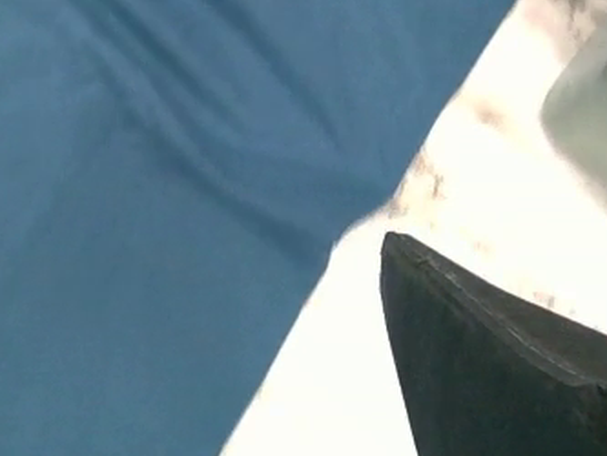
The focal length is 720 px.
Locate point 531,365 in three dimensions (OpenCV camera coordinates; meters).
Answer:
(0.026, 0.015, 0.087)

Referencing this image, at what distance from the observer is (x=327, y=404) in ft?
1.061

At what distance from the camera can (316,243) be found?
322mm

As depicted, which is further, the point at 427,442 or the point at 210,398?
the point at 210,398

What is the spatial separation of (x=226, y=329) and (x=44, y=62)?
0.478ft

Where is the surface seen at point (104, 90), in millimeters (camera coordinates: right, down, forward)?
(-90, -62, 312)

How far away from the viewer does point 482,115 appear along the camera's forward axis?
1.087ft

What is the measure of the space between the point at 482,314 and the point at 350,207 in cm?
22.2

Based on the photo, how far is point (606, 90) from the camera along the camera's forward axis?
0.877 feet

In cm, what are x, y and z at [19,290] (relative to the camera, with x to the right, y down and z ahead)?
(-12.7, 2.9, 30.9)

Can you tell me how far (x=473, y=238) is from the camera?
330 millimetres

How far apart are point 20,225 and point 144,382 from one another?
0.089 m

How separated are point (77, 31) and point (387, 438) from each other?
0.227 m

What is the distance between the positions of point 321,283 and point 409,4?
0.132 metres

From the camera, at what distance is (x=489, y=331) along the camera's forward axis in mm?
98

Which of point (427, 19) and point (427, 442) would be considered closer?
point (427, 442)

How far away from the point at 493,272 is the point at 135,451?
6.89 inches

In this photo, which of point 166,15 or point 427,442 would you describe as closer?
point 427,442

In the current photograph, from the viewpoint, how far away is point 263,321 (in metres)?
0.320

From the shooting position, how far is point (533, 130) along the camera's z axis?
333 millimetres

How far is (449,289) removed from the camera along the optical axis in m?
0.115
